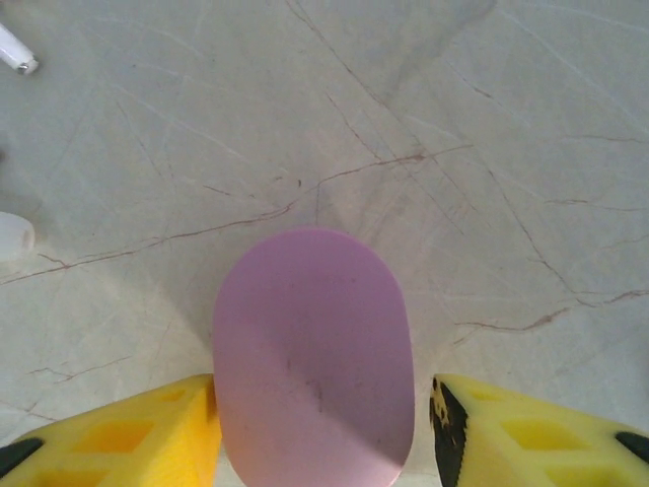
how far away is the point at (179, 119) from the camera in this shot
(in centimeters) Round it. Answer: ~10 cm
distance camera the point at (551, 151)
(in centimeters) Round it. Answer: ~10 cm
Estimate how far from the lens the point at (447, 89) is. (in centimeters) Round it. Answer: ~10 cm
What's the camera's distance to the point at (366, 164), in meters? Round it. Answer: ~0.10 m
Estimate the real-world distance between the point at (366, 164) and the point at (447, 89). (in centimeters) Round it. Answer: ~3 cm
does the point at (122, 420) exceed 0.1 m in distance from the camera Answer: no
